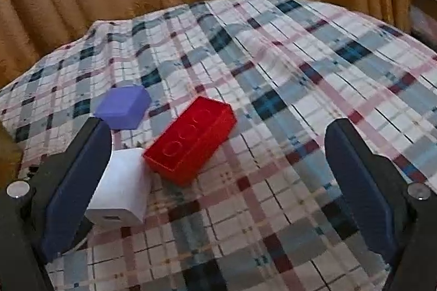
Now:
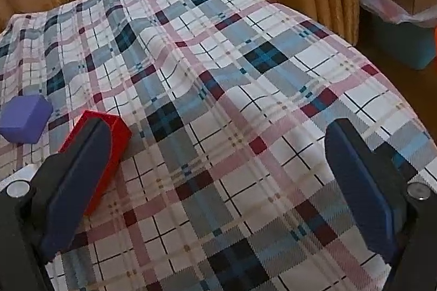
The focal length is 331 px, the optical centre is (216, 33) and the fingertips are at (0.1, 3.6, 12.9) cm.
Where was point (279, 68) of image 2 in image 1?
[366, 59]
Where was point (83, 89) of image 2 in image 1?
[182, 83]
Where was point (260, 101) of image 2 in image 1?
[354, 83]
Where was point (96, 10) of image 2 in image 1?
[185, 18]
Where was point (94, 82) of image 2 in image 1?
[193, 76]
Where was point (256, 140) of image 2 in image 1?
[353, 113]
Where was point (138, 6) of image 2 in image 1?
[229, 14]
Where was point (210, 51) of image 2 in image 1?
[305, 48]
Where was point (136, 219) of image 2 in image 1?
[249, 184]
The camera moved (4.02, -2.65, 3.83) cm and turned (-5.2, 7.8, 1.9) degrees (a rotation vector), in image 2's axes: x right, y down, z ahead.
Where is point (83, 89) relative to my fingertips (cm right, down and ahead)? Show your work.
Same point in image 1: (182, 83)
Lens distortion: too large to triangulate
Estimated depth: about 25.5 cm
Right of the camera: about -11.0 cm
Down from the camera: about 4.6 cm
From the fingertips = (right, down, depth) - fingertips = (-11.0, 4.6, 25.5) - (0.1, 3.6, 12.9) = (-11.1, 1.0, 12.6) cm
Between the fingers? no
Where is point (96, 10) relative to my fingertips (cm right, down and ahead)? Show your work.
Same point in image 1: (185, 18)
Lens distortion: too large to triangulate
Estimated depth: about 34.7 cm
Right of the camera: about -13.2 cm
Down from the camera: about -2.6 cm
From the fingertips = (right, down, depth) - fingertips = (-13.2, -2.6, 34.7) - (0.1, 3.6, 12.9) = (-13.3, -6.2, 21.8) cm
Between the fingers? no
